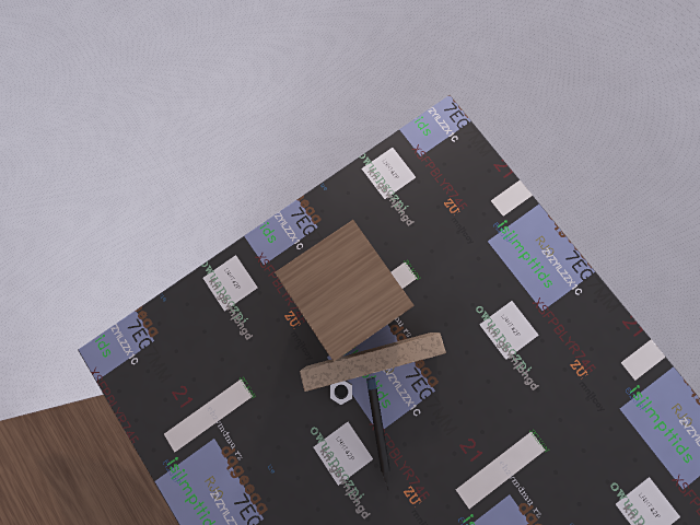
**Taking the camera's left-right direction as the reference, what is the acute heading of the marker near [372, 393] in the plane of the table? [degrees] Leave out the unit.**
81

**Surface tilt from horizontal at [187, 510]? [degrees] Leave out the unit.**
0

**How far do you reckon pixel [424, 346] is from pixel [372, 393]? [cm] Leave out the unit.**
9.3

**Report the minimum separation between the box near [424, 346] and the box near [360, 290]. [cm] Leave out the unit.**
0.7

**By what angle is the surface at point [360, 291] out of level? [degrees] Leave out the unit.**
0

